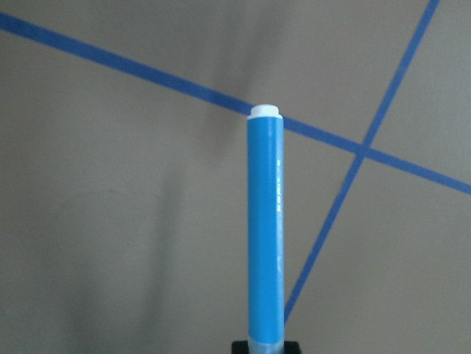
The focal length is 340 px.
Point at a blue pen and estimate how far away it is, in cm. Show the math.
Location: (263, 121)
Endpoints: (248, 229), (282, 229)
Size in the image = 282 - 248 = 34 px
Actual size ≈ 1.4 cm
Depth = focal length · actual size / size in the image = 340 · 1.4 / 34 = 14.0 cm
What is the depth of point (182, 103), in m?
0.256
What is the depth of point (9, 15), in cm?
21.0
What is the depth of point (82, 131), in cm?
24.1
